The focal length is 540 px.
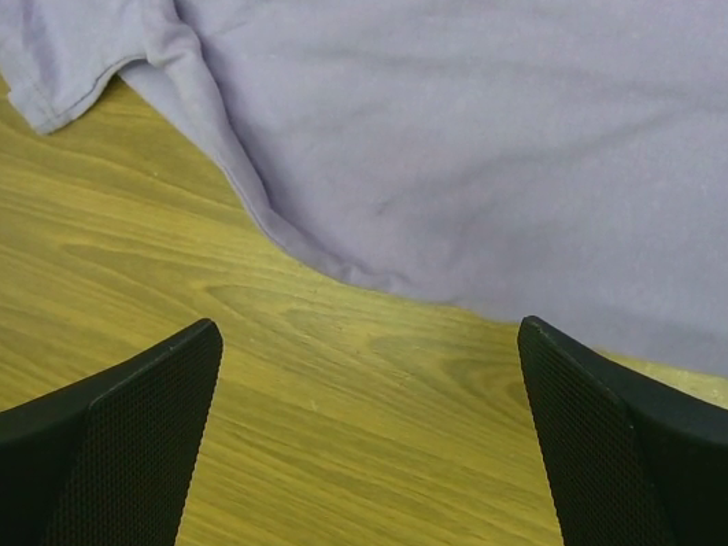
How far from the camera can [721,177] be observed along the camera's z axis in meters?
0.19

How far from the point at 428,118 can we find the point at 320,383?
13.4 centimetres

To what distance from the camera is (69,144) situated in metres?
0.30

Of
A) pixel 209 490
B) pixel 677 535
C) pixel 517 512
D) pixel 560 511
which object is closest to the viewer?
pixel 677 535

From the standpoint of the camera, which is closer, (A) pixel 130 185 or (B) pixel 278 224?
(B) pixel 278 224

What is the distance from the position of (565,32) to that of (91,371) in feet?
1.00

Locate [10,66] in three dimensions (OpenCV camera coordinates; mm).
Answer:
(-186, -109, 286)

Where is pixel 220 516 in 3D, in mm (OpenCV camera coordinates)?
(-79, 134, 302)

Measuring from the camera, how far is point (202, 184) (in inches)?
10.63

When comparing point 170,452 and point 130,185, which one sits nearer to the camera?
point 170,452

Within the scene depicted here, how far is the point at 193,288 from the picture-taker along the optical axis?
0.28 metres

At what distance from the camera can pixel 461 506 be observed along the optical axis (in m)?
0.25

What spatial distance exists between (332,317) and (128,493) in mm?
159

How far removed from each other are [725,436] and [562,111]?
0.16 m

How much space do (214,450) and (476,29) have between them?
0.805 ft

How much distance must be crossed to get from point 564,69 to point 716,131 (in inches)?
2.32

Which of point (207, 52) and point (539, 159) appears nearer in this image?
point (539, 159)

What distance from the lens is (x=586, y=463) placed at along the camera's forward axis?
100 mm

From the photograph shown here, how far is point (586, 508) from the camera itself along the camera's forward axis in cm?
10.0

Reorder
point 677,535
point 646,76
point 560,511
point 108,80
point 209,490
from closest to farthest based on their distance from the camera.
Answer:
point 677,535, point 560,511, point 646,76, point 108,80, point 209,490

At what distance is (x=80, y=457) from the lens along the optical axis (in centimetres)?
8.5

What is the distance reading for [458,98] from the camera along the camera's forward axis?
0.22 meters

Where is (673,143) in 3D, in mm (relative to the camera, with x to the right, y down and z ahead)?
(114, -48, 191)
